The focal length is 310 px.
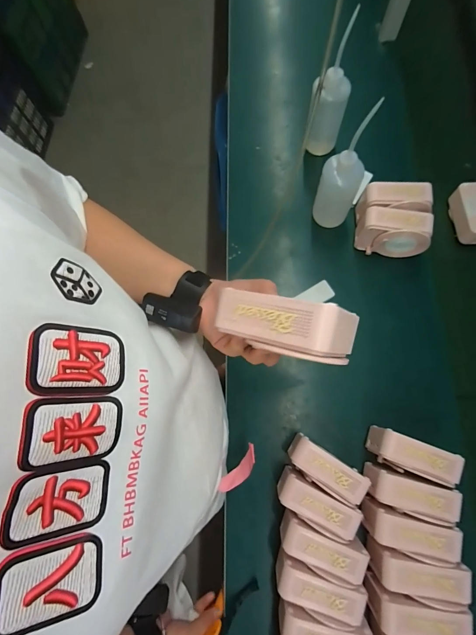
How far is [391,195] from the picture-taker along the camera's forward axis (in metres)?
0.602

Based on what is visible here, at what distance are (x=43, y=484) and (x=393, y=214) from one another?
64.7cm

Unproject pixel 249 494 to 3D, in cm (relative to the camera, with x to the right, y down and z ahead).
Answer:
(2.4, 33.6, 57.5)

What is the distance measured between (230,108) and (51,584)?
105.3cm

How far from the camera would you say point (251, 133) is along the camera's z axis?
81.0 cm

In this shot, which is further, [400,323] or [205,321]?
[400,323]

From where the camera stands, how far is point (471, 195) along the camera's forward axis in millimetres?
648

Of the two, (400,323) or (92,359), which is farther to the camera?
(400,323)

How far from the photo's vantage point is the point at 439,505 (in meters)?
0.447

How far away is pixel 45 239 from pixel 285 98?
82.6 centimetres

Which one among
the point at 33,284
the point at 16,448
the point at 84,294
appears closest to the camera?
the point at 16,448

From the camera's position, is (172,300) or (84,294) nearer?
(84,294)

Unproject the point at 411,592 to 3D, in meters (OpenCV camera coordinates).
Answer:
(0.252, 0.400, 0.427)

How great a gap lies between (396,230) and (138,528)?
1.992ft

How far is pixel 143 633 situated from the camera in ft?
1.383

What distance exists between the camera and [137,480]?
0.215 metres

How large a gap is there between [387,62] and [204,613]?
50.26 inches

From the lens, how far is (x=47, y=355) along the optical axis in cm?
18.2

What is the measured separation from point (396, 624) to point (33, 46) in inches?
85.66

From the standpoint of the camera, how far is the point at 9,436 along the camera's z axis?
16.0cm

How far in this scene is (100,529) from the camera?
0.638 feet

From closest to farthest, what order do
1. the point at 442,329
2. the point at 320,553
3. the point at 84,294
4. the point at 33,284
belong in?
the point at 33,284 → the point at 84,294 → the point at 320,553 → the point at 442,329

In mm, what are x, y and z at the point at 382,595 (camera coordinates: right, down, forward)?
(214, 412, 435)
